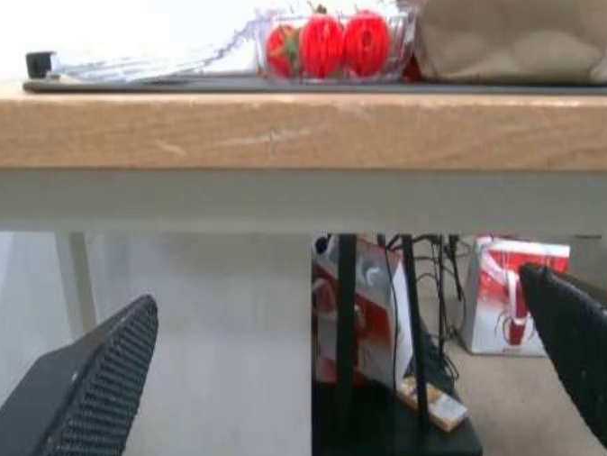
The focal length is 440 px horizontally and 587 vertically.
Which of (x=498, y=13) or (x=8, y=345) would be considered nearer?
(x=498, y=13)

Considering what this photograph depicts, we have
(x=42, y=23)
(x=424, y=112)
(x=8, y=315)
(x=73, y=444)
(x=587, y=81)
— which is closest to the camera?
(x=73, y=444)

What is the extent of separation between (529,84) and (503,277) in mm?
1395

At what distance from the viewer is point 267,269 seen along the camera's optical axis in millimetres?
870

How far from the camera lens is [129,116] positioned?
6.69 inches

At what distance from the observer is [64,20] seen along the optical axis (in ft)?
2.530

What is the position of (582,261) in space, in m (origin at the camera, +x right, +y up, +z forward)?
(1.477, -0.136, 2.301)

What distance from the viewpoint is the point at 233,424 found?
3.088 feet

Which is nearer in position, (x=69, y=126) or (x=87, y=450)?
(x=87, y=450)

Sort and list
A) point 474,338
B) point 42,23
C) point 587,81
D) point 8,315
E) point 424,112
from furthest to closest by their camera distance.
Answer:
point 474,338
point 8,315
point 42,23
point 587,81
point 424,112

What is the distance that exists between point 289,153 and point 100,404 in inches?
4.16

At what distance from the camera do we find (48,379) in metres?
0.081

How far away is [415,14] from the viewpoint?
9.72 inches

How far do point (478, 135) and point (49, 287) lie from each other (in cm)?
92.7

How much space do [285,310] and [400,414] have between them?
1.491ft

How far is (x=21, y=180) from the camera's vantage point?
0.752 ft

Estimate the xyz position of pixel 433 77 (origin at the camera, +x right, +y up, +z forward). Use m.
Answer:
(0.080, 0.068, 0.272)

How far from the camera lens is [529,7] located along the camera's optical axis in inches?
8.52

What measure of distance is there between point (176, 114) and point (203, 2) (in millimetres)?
286

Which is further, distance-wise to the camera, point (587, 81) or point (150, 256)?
point (150, 256)

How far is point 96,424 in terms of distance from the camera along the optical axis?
8.2cm

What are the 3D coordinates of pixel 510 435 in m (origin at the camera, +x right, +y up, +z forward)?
(0.578, -0.435, 1.196)

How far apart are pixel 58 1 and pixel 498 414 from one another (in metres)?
1.333
